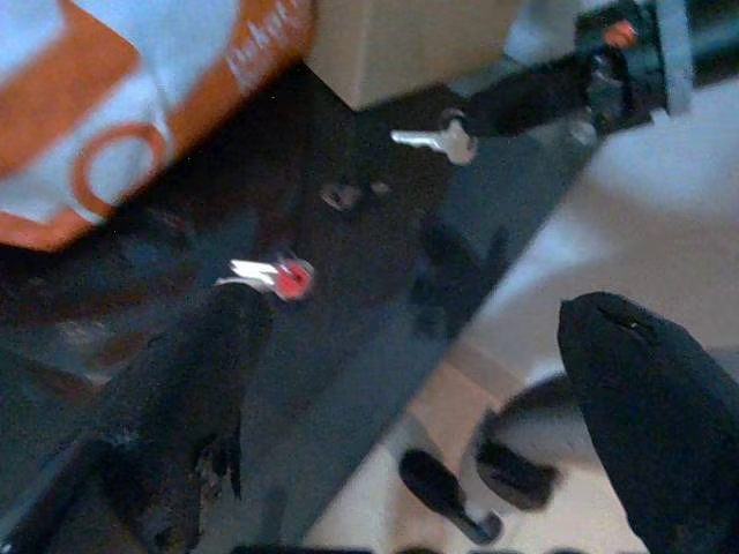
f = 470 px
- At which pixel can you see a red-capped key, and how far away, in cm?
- (x=283, y=278), 27.5 centimetres
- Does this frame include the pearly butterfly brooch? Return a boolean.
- false
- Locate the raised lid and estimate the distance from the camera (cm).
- The camera can't see the raised lid from here.
